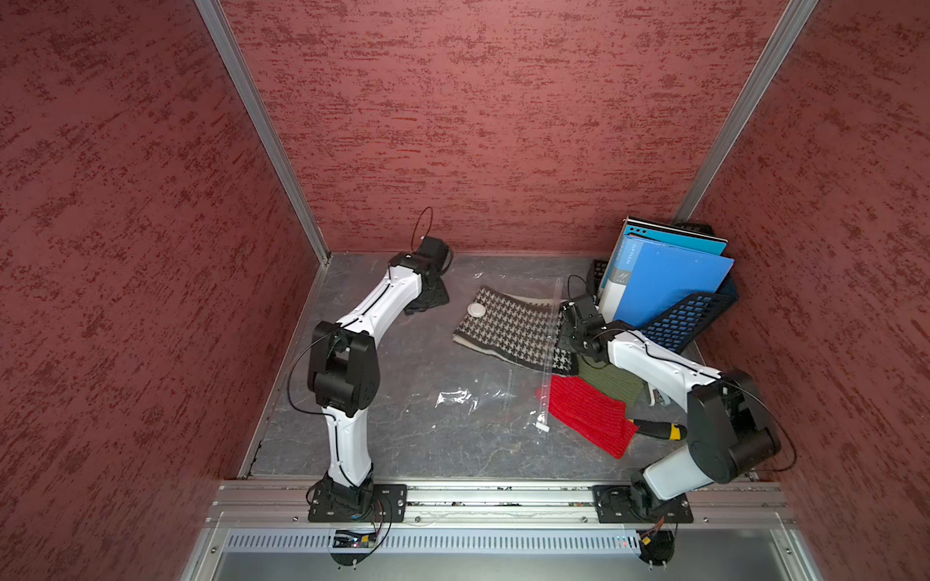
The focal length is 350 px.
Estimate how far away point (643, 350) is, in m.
0.579
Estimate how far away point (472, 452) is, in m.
0.824
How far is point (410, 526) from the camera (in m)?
0.734
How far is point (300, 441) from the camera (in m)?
0.836
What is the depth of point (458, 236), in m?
1.206
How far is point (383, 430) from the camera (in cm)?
85.9
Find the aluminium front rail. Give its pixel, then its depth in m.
(432, 504), 0.765 m
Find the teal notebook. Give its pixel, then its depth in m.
(651, 229), 0.878 m
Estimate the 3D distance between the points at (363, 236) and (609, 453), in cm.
98.2
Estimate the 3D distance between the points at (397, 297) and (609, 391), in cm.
61.9
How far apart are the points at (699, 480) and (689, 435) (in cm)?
10.2
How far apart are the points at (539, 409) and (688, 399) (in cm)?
43.6
